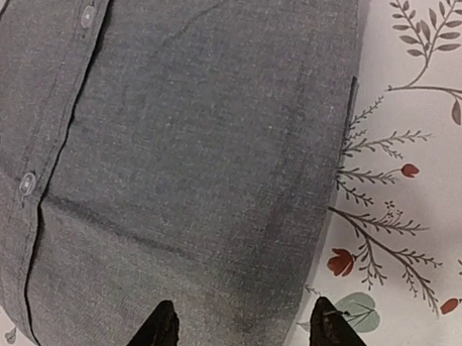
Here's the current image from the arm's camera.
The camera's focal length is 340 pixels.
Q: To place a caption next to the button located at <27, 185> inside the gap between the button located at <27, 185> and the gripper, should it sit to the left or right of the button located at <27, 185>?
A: Right
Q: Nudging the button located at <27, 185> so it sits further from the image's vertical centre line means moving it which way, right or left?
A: Left
